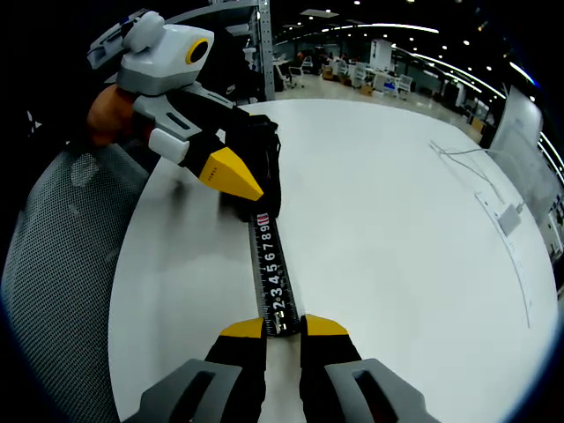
Depth to the spot at pixel (411, 187), please. Answer in cm. Tell me briefly. Roughly 19.2cm.
Figure out whether the spot at pixel (432, 229) or the point seen at (269, 274) is nearer the camera. Tell me briefly. The point seen at (269, 274), I think.
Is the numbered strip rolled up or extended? It is extended.
What distance is the spot at pixel (339, 168) from the camera at? Answer in cm. Tell me briefly. Depth: 21.5cm.
What distance is there between the spot at pixel (349, 89) and the point seen at (269, 274)? Answer in cm. Tell me briefly. They're about 456.4cm apart.
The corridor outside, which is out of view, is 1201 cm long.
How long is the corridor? 1201 cm
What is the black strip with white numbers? A measuring tape or ruler
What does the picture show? Two grippers with yellow tips hold a black strip with white numbers over a white table, with an office-like room behind.
